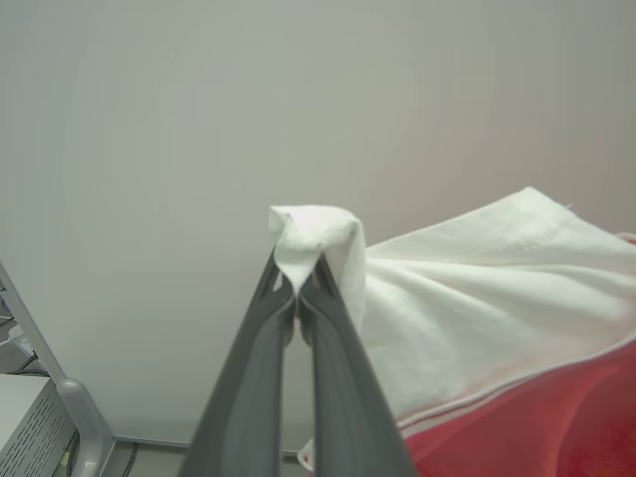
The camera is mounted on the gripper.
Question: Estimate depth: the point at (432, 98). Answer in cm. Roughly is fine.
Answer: 27 cm

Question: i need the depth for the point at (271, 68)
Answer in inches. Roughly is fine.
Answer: 10 in

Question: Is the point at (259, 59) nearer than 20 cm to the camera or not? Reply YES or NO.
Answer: NO

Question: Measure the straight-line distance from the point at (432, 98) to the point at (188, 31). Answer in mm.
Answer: 205 mm

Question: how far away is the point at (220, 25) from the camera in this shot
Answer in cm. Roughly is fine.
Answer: 24 cm

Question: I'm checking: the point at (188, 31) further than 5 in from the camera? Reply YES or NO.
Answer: YES

